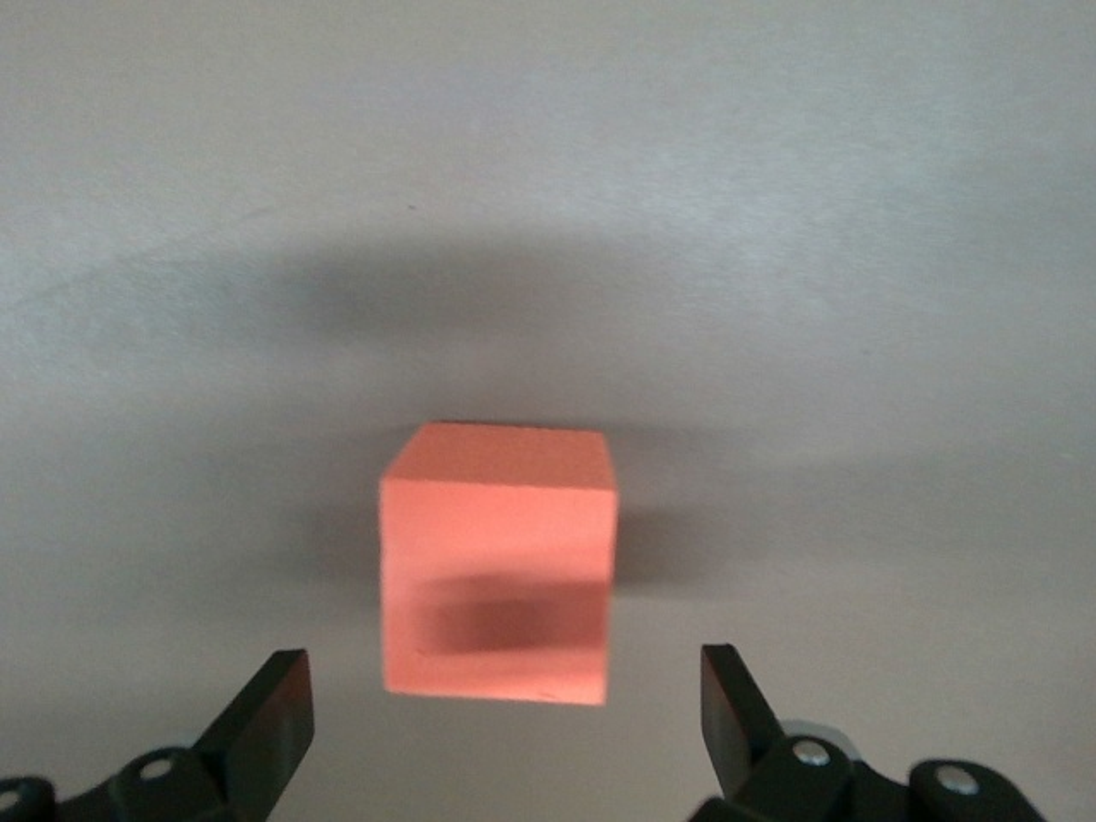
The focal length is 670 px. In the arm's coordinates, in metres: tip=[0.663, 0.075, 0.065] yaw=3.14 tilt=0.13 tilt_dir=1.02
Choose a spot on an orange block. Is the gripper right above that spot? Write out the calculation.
Orange block: pixel (497, 512)
Spot straight below the gripper: (514, 625)
Gap right in the picture ≈ -0.003 m
Gap up in the picture ≈ 0.032 m
Picture right, in the arm's axes = (cos(yaw), sin(yaw)) = (cos(3.14), sin(3.14)) = (-1.000, 0.002)
Picture up, in the arm's axes = (-sin(yaw), cos(yaw)) = (-0.002, -1.000)
Move = gap right · picture right + gap up · picture up = -0.003 · (-1.000, 0.002) + 0.032 · (-0.002, -1.000) = (0.003, -0.032) m
Goal = tip + move = (0.663, 0.075) + (0.003, -0.032) = (0.666, 0.043) m
Length of the move = √(0.003² + (-0.032)²) = 0.032 m
Lined up (within 0.02 m)? 0.032 ≥ 0.02, so no
